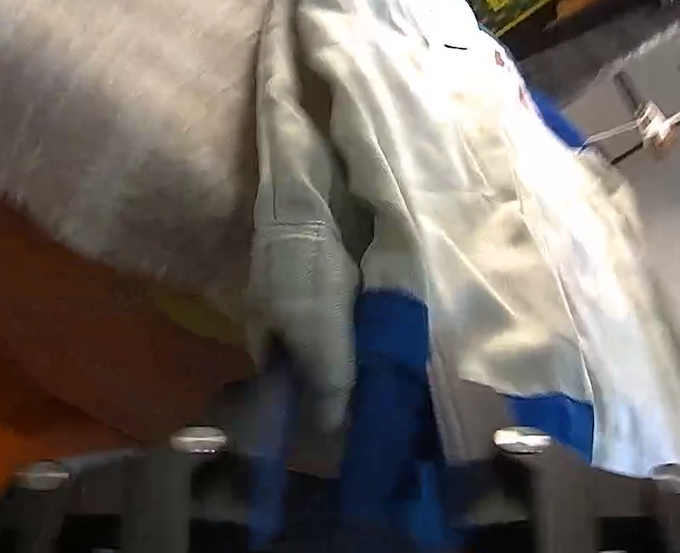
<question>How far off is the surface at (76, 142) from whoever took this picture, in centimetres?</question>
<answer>approx. 11.3 centimetres</answer>
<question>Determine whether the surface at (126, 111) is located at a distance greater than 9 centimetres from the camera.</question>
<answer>yep</answer>
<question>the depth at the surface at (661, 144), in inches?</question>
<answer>approx. 51.2 inches</answer>
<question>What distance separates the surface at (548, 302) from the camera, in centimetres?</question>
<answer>approx. 16.6 centimetres</answer>
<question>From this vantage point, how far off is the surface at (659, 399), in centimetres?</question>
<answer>approx. 39.3 centimetres</answer>
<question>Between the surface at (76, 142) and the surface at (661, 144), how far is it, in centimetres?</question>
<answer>approx. 160.1 centimetres</answer>
